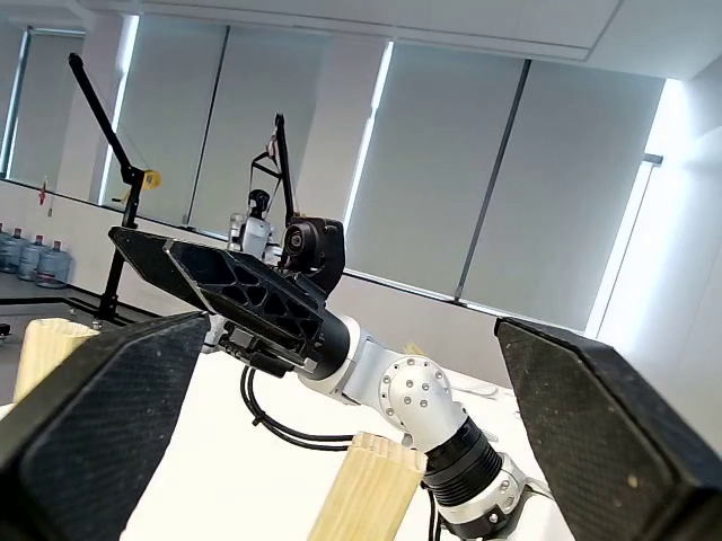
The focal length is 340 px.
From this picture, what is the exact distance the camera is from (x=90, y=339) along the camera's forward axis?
6.6 centimetres

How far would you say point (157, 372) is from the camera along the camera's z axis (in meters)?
0.073

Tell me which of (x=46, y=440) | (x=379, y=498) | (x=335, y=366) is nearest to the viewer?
(x=46, y=440)

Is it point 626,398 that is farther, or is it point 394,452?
point 394,452

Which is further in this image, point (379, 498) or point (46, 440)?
point (379, 498)

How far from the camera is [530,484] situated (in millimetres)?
270

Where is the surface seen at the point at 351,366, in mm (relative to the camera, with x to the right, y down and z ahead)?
(-7, 52, 249)

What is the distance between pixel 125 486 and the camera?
0.206 feet

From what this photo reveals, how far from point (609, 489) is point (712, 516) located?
0.014 m

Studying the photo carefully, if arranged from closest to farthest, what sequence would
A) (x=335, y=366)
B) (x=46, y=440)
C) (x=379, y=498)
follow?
(x=46, y=440) < (x=379, y=498) < (x=335, y=366)

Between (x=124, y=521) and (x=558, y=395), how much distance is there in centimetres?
8.6

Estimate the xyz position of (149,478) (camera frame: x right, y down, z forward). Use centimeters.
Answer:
(-4.4, 3.8, 7.2)

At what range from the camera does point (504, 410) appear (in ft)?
3.093

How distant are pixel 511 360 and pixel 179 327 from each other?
0.084 meters

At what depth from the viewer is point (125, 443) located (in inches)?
2.47

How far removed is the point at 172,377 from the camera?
0.079 meters

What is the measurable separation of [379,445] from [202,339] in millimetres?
93

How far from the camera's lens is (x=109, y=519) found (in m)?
0.058

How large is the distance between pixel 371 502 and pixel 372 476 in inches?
0.41

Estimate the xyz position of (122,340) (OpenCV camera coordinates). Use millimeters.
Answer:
(-44, 8, 64)

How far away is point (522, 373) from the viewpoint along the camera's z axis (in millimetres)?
84

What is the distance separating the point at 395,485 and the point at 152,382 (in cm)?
11.0

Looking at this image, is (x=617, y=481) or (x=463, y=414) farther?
(x=463, y=414)
